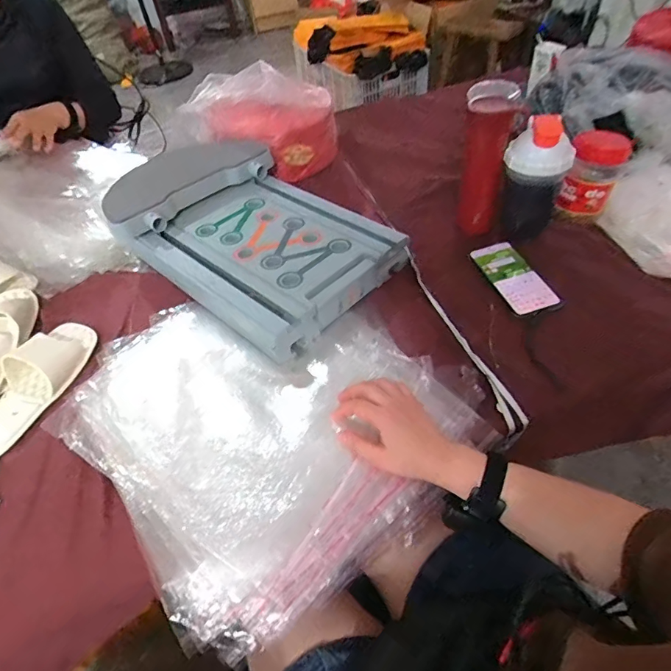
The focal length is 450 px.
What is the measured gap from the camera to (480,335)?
66.2 cm

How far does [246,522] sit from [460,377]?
328mm

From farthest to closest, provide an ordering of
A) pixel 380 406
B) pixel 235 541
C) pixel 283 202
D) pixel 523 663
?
1. pixel 283 202
2. pixel 380 406
3. pixel 235 541
4. pixel 523 663

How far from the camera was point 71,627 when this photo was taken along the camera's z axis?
0.471m

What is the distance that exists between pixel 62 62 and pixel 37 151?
0.359 metres

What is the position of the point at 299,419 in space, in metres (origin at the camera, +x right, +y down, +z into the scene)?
(-0.045, 0.106, 0.565)

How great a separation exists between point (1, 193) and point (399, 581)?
0.973 meters

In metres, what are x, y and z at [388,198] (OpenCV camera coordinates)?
(0.126, -0.325, 1.057)

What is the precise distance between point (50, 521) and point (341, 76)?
2.671m

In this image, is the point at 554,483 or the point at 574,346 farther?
the point at 574,346

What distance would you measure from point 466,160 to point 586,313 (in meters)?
0.350

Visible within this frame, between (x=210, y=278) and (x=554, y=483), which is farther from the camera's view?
(x=210, y=278)

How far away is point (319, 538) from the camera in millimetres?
472

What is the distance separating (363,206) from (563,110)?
54.0cm

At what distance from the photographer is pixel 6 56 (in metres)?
1.104

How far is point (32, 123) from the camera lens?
41.27 inches

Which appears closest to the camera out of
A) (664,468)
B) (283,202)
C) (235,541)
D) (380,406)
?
(235,541)

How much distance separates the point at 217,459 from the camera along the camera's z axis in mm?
529

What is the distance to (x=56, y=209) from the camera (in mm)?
891

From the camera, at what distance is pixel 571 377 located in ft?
2.045

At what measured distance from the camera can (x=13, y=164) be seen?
0.910 meters

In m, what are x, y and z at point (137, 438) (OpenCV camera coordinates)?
(-0.247, 0.129, 0.556)

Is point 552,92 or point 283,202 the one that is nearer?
point 283,202
